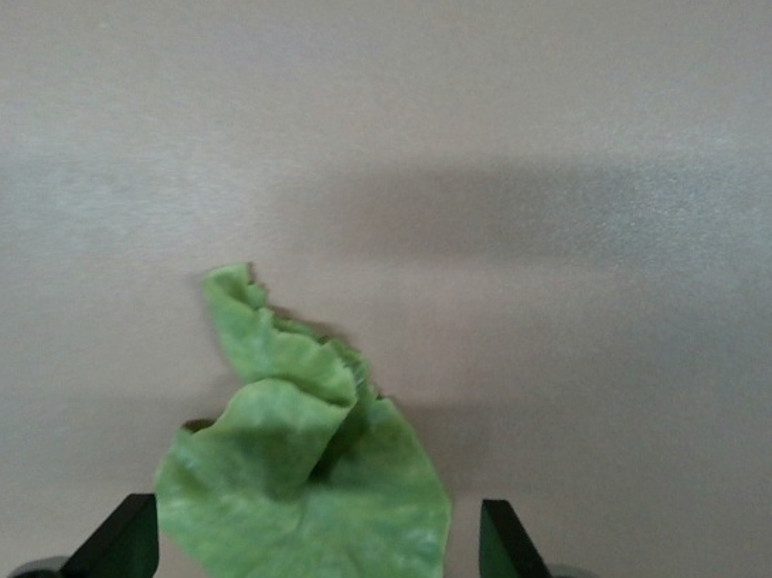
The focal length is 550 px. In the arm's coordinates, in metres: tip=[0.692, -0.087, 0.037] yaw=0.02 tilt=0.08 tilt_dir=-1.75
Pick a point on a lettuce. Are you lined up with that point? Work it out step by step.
Lettuce: at (299, 469)
Going straight down, the gripper lands at: (328, 469)
Offset right in the picture ≈ -0.010 m
Offset up in the picture ≈ 0.002 m
Picture right, in the arm's axes = (cos(yaw), sin(yaw)) = (cos(0.02), sin(0.02)) = (1.000, 0.020)
Picture up, in the arm's axes = (-sin(yaw), cos(yaw)) = (-0.020, 1.000)
Move = offset right · picture right + offset up · picture up = -0.010 · (1.000, 0.020) + 0.002 · (-0.020, 1.000) = (-0.010, 0.002) m
Goal = tip + move = (0.692, -0.087) + (-0.010, 0.002) = (0.682, -0.085) m
Length of the move = √((-0.010)² + 0.002²) = 0.010 m
Lined up (within 0.02 m)? 0.010 < 0.02, so yes
